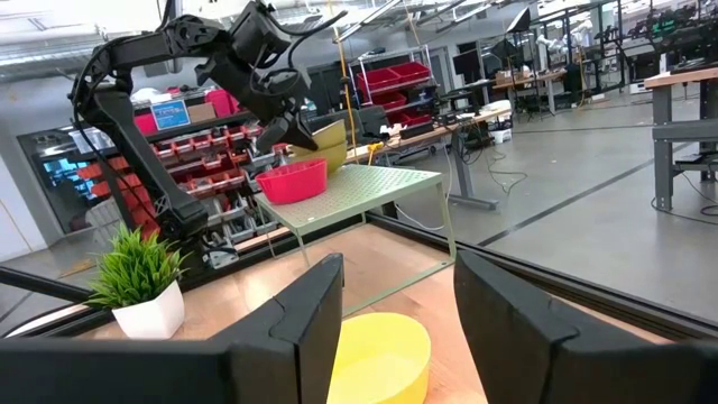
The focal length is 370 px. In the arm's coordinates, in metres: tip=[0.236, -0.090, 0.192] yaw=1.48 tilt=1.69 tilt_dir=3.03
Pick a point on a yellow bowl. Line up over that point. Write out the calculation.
Yellow bowl: pixel (379, 375)
Going straight down, the gripper lands: below the image
Error right in the image ≈ -0.045 m
Error up in the image ≈ 0.199 m
Image right, in the arm's axes = (cos(yaw), sin(yaw)) = (cos(1.48), sin(1.48)) = (0.091, 0.996)
Image up, in the arm's axes = (-sin(yaw), cos(yaw)) = (-0.996, 0.091)
Move = error right * image right + error up * image up = -0.045 * (0.091, 0.996) + 0.199 * (-0.996, 0.091) = (-0.202, -0.027) m
Target = tip + move = (0.236, -0.090) + (-0.202, -0.027) = (0.034, -0.117) m
Length of the move = sqrt((-0.202)^2 + (-0.027)^2) = 0.204 m
Already lined up (within 0.02 m)? 0.204 >= 0.02, so no
